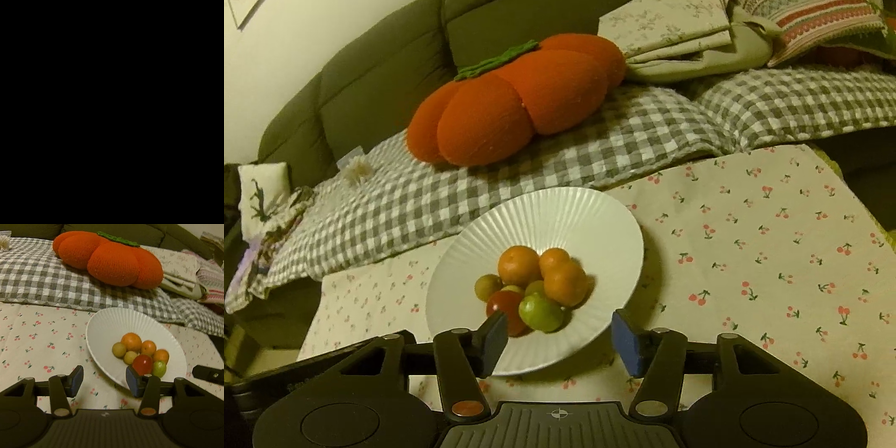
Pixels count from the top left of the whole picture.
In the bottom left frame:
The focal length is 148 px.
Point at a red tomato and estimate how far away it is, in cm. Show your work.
Pixel: (143, 364)
Endpoints: (132, 362), (152, 367)
Size in the image = √((152 - 132)² + (367 - 362)²) = 21 px
Actual size ≈ 3.4 cm
Distance from the camera = focal length · actual size / size in the image = 148 · 3.4 / 21 = 24.0 cm
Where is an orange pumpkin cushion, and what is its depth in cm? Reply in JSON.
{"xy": [109, 259], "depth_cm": 31.0}
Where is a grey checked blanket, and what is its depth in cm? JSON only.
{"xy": [23, 275], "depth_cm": 29.5}
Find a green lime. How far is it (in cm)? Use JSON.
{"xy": [159, 369], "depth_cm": 22.9}
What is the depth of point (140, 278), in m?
0.36
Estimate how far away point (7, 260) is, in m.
0.30
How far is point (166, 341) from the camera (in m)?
0.32
